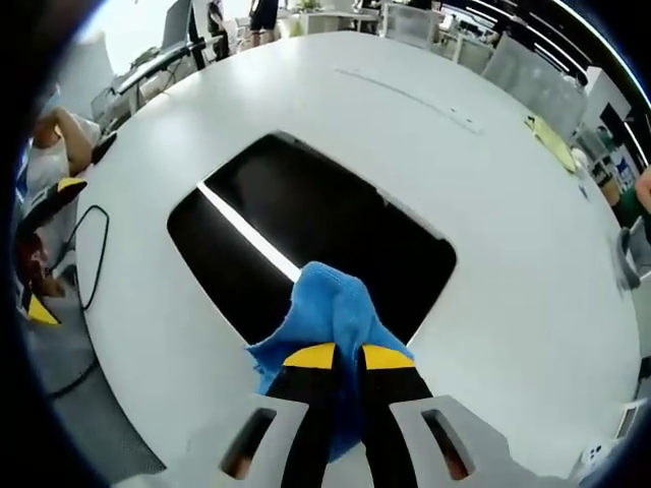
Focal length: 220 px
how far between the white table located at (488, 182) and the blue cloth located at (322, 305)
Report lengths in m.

Close to 0.24 m.

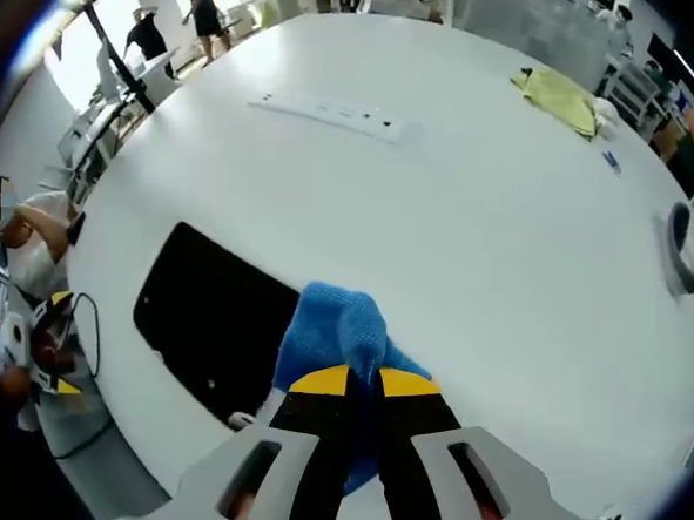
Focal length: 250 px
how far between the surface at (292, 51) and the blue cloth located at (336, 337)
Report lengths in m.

Close to 0.66 m.

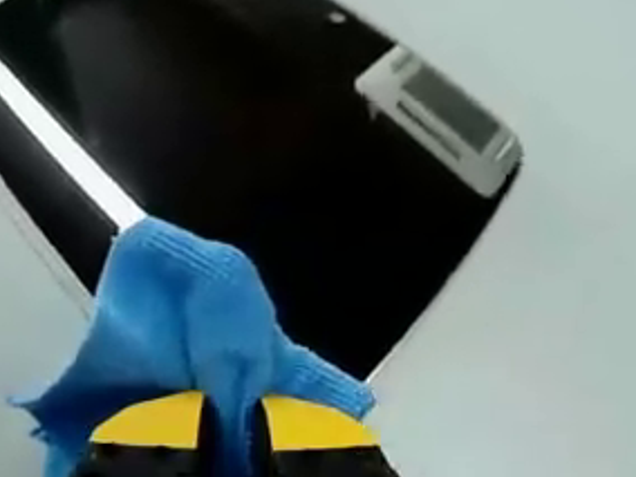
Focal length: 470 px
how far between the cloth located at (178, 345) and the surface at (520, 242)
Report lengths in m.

Close to 0.13 m.

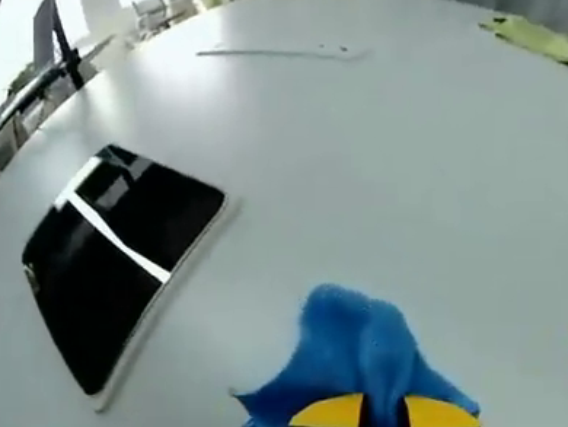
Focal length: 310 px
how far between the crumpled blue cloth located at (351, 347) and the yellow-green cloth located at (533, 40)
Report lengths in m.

Close to 0.63 m.

